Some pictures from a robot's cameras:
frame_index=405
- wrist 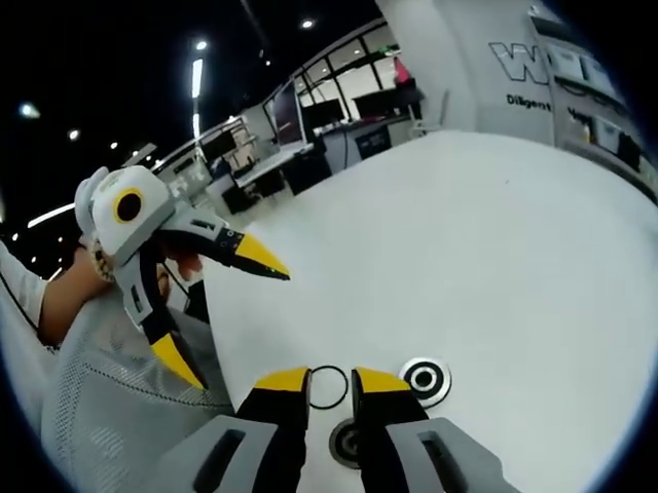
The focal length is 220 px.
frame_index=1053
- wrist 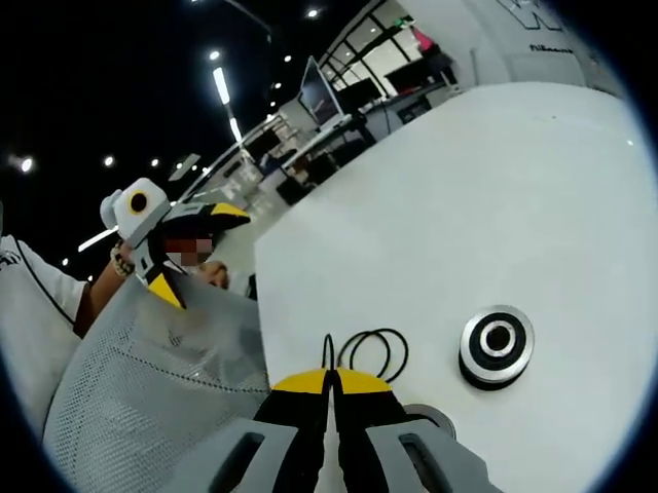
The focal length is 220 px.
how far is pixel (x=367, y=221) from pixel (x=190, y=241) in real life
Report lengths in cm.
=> My estimate is 23.2cm.
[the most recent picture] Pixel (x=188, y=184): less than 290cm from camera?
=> No.
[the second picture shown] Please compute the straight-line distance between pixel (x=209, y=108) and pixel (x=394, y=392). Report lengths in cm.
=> Around 416.4cm.
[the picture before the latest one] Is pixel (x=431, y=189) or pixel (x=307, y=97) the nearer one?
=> Pixel (x=431, y=189) is the nearer one.
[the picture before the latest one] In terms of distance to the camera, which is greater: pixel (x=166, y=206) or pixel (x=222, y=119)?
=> I think pixel (x=222, y=119).
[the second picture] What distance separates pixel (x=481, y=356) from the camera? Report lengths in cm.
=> It's 8.0cm away.
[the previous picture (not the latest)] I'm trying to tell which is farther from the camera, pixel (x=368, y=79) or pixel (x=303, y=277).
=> Pixel (x=368, y=79), it's more distant.
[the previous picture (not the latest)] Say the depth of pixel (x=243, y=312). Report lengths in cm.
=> It's roughly 28.7cm from the lens.
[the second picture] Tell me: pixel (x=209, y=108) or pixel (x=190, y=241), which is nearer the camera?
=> Pixel (x=190, y=241) is closer.
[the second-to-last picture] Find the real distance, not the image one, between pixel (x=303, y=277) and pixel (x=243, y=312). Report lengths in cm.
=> ~10.2cm
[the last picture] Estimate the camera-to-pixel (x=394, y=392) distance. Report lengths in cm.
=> About 11.1cm from the camera.
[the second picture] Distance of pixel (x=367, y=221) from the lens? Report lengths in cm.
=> Around 27.5cm.
